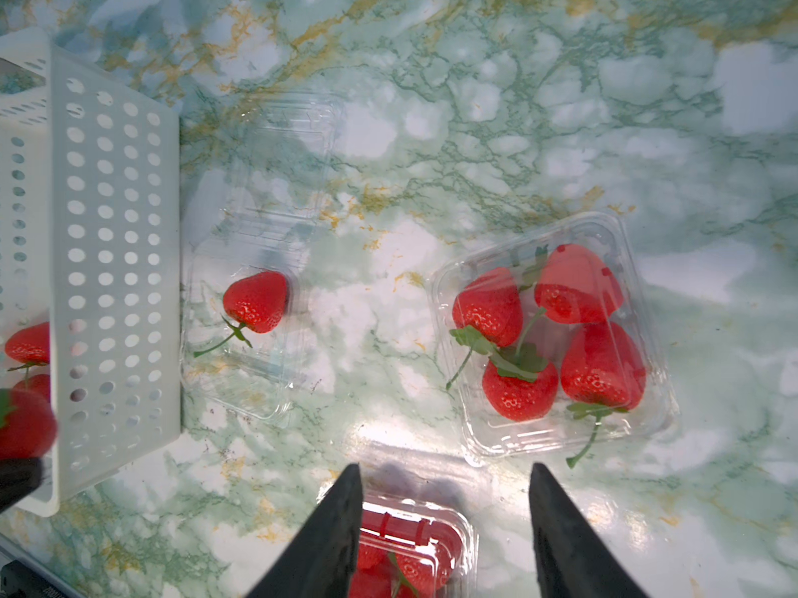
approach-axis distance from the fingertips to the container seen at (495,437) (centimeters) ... 8.7
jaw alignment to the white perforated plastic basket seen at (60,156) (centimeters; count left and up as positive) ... +24.0, +6.5
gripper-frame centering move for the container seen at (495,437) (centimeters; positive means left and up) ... -3.6, -8.0
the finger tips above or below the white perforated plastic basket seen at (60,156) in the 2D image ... below
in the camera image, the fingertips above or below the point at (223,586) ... above
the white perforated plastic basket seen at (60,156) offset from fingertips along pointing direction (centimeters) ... 16.0
